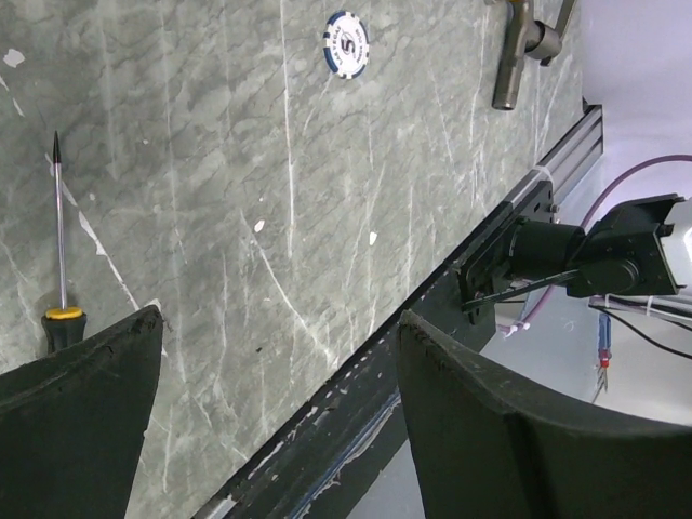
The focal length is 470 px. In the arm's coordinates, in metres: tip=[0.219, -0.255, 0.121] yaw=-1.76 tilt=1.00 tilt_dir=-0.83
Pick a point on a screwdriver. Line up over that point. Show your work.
Screwdriver: at (62, 319)
Where the gripper would land: (134, 271)
Offset right in the image ≈ -0.038 m
Offset up in the image ≈ -0.014 m
Image right, in the arm's axes = (cos(yaw), sin(yaw)) = (cos(-1.76), sin(-1.76)) = (-0.188, -0.982)
Image up, in the arm's axes = (-sin(yaw), cos(yaw)) = (0.982, -0.188)
Move = offset right × image right + offset up × image up = -0.038 × (-0.188, -0.982) + (-0.014) × (0.982, -0.188) = (-0.007, 0.040) m
Target = tip + move = (0.219, -0.255) + (-0.007, 0.040) = (0.212, -0.215) m
Length of the move = √((-0.007)² + 0.040²) = 0.041 m
Lined up before the move (within 0.02 m)? 0.041 ≥ 0.02, so no
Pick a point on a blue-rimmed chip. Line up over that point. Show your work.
Blue-rimmed chip: at (345, 37)
Where the gripper would land: (134, 271)
Offset right in the image ≈ 0.137 m
Offset up in the image ≈ 0.136 m
Image right, in the arm's axes = (cos(yaw), sin(yaw)) = (cos(-1.76), sin(-1.76)) = (-0.188, -0.982)
Image up, in the arm's axes = (-sin(yaw), cos(yaw)) = (0.982, -0.188)
Move = offset right × image right + offset up × image up = 0.137 × (-0.188, -0.982) + 0.136 × (0.982, -0.188) = (0.108, -0.160) m
Target = tip + move = (0.219, -0.255) + (0.108, -0.160) = (0.327, -0.415) m
Length of the move = √(0.108² + (-0.160)²) = 0.193 m
Lined up before the move (within 0.02 m)? 0.193 ≥ 0.02, so no
